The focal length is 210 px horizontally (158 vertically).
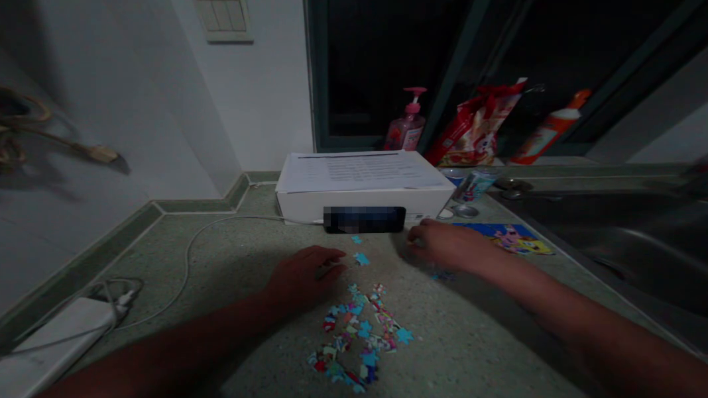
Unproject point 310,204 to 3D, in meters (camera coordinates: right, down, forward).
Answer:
(-0.092, 0.015, 0.407)

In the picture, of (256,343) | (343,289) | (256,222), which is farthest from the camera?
(256,222)

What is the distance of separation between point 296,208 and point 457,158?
493mm

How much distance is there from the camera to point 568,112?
61.1 centimetres

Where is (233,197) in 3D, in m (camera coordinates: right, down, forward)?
(-0.315, -0.006, 0.496)

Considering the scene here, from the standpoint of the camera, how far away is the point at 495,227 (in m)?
0.50

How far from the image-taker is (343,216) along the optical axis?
0.44 metres

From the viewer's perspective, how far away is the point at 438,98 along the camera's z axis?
0.63 metres

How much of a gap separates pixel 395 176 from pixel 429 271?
9.71 inches

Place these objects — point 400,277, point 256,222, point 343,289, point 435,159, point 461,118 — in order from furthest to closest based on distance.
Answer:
point 435,159
point 461,118
point 256,222
point 400,277
point 343,289

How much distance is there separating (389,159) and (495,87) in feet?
1.06

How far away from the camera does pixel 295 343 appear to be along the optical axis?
24.8 cm

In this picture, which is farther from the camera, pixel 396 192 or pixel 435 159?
pixel 435 159

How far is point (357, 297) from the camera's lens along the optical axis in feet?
1.03

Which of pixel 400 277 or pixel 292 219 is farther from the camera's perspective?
pixel 292 219

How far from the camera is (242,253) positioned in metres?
0.37

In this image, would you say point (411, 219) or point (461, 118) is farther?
point (461, 118)

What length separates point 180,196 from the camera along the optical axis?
429mm

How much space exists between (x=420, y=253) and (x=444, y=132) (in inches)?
19.63

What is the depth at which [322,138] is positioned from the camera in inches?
26.20

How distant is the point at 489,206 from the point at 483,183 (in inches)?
3.49

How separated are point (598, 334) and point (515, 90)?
0.63 meters

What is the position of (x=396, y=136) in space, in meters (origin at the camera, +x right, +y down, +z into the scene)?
(0.106, -0.218, 0.590)
